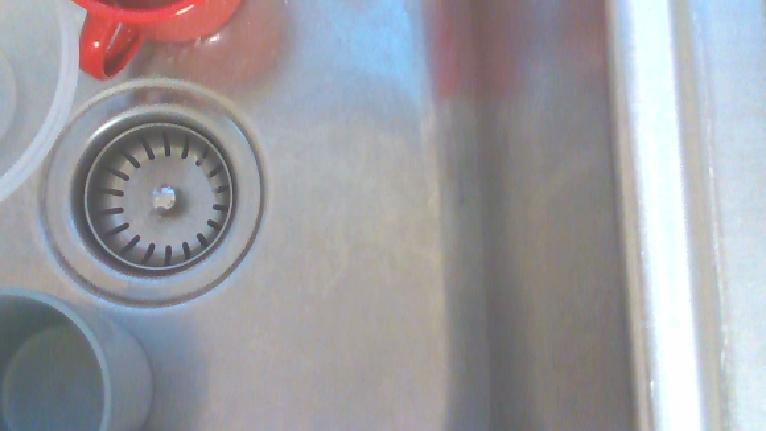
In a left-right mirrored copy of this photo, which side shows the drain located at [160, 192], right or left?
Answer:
right
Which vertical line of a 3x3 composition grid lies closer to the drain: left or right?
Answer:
left
